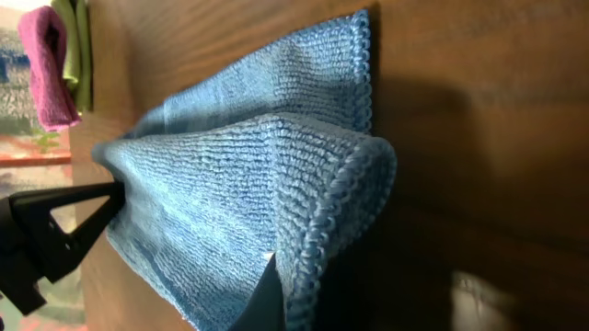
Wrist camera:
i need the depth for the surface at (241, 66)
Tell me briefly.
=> Depth: 116 mm.
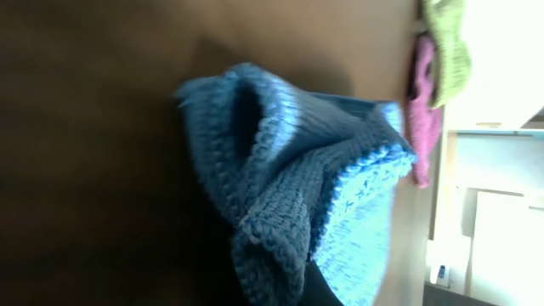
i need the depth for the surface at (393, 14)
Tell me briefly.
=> Depth: 281 mm.
